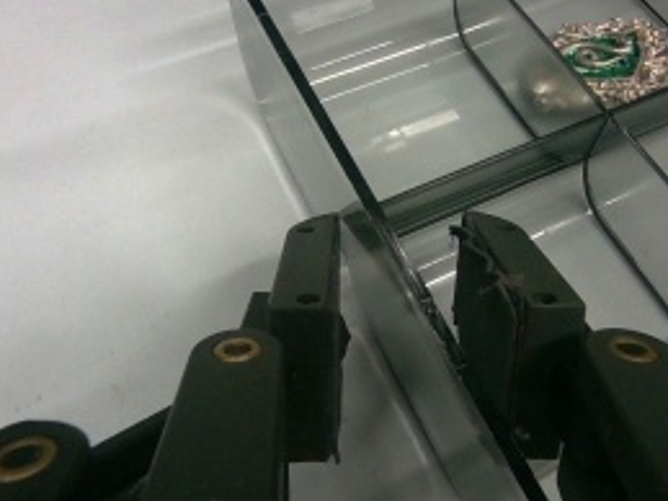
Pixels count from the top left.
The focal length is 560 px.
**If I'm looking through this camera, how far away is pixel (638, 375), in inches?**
approximately 2.4 inches

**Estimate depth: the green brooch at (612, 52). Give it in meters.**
approximately 0.140 meters

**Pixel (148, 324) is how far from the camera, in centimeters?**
approximately 12.2 centimeters

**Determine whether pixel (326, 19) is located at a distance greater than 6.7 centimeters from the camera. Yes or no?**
yes

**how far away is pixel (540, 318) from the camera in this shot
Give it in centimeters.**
approximately 6.8 centimeters

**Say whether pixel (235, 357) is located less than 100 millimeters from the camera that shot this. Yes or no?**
yes

